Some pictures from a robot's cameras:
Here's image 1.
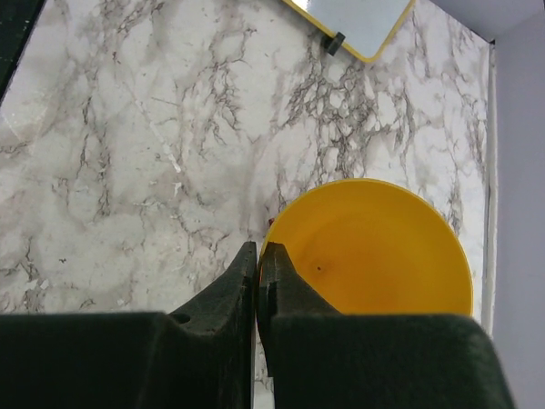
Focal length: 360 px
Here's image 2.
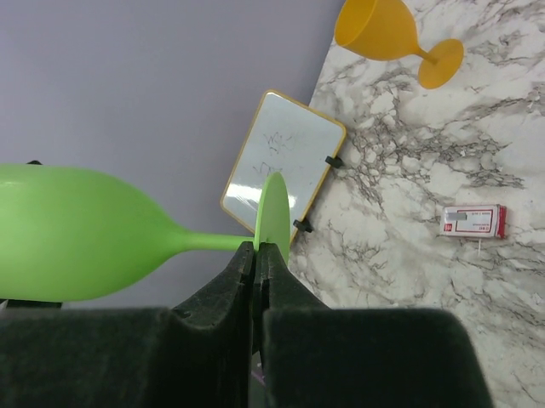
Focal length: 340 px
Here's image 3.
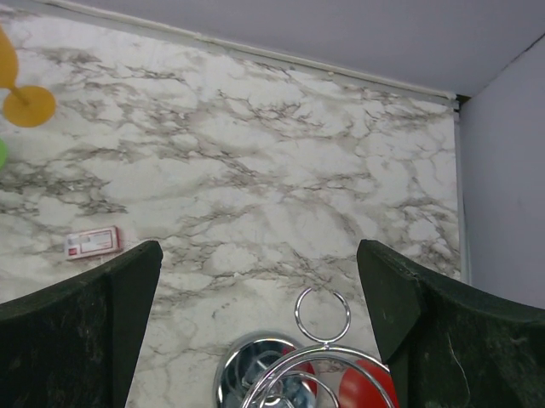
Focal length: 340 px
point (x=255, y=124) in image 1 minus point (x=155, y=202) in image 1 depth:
7 centimeters
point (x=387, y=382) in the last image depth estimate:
33 centimeters
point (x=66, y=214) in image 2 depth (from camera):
16 centimeters
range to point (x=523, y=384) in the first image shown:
54 centimeters
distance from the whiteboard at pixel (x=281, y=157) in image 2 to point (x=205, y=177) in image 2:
23 centimeters
